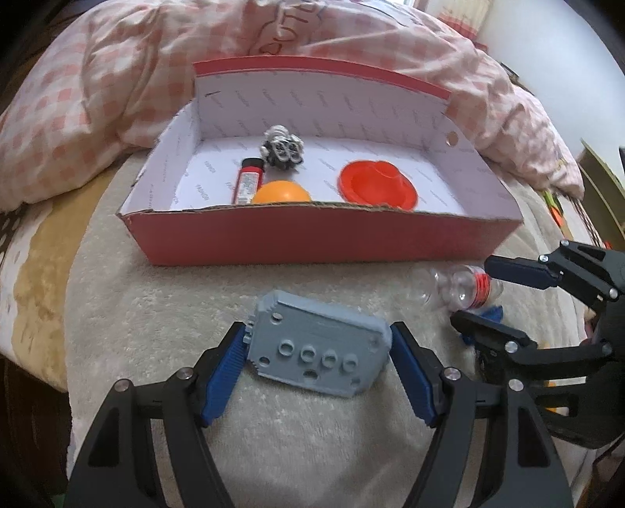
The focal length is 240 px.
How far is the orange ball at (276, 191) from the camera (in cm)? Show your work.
Real size ~ 2.9 cm
Endpoints: (256, 192), (306, 190)
Size in pixels = sqrt((306 - 256)**2 + (192 - 190)**2) = 50 px
Depth = focal length * real size / size in pixels = 240 * 2.9 / 50 = 13.9 cm
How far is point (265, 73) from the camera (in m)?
0.168
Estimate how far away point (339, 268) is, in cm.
15.2
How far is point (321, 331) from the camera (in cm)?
9.9
